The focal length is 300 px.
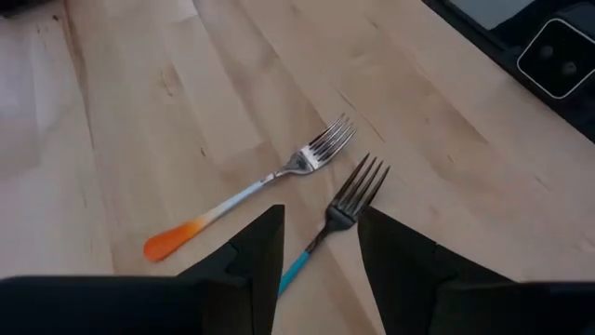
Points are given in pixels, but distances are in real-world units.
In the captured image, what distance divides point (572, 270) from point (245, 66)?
0.280 meters

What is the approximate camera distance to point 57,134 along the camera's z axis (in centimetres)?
27.2

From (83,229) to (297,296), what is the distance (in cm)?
17.1

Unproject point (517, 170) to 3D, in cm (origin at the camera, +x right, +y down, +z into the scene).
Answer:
(14.9, 0.0, 20.3)

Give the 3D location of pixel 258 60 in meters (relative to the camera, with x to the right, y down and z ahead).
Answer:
(-0.038, -0.103, 0.279)

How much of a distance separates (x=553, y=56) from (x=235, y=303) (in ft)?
0.834

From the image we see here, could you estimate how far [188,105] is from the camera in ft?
0.874

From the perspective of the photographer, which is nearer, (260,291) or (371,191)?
(260,291)

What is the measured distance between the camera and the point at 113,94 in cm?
28.5

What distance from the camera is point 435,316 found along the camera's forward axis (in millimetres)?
60

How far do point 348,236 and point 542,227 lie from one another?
0.395ft

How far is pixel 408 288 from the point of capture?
7.0 centimetres

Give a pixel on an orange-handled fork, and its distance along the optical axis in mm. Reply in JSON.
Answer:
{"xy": [247, 192], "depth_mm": 217}

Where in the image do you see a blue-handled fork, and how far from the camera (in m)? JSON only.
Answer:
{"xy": [337, 221], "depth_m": 0.202}

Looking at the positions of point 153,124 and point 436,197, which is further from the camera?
point 153,124

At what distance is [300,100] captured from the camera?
0.253 metres

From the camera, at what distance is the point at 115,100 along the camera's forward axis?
281 mm

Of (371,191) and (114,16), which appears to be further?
(114,16)

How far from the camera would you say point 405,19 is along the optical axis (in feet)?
0.913
